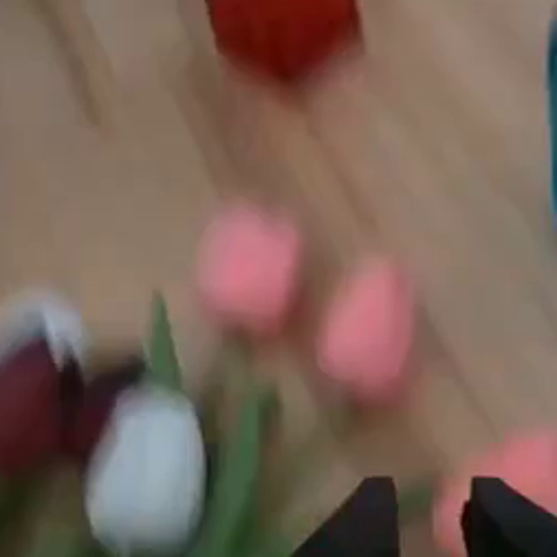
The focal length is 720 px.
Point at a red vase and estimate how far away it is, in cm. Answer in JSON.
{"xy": [282, 25], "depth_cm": 29.4}
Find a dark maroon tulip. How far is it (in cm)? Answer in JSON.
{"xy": [7, 417], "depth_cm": 23.1}
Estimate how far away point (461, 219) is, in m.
0.27
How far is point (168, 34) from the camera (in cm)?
33.9
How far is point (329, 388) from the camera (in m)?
0.26
